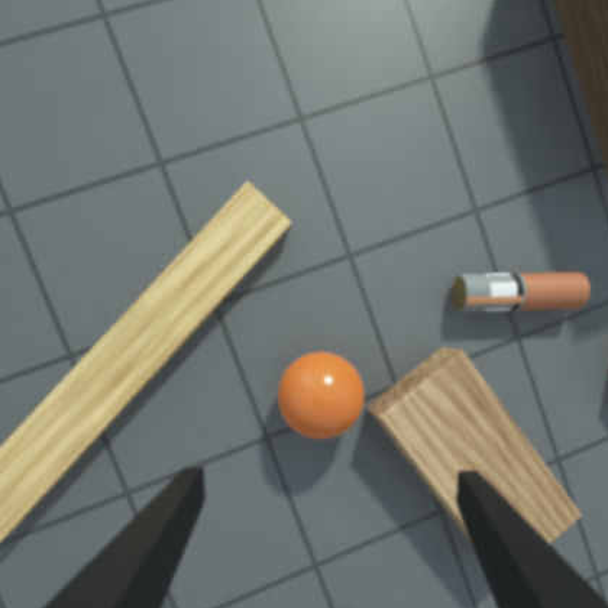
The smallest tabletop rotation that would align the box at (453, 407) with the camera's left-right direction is 53 deg.
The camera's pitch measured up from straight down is 5 deg.
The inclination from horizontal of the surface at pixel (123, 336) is 0 deg.
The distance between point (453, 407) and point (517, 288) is 51 mm.
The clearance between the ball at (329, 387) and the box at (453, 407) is 6 mm.
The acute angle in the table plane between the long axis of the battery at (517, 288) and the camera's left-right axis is 1 deg.
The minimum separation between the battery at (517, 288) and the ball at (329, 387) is 48 mm.
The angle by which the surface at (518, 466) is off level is 0 deg.
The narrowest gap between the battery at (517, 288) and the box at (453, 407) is 15 mm.
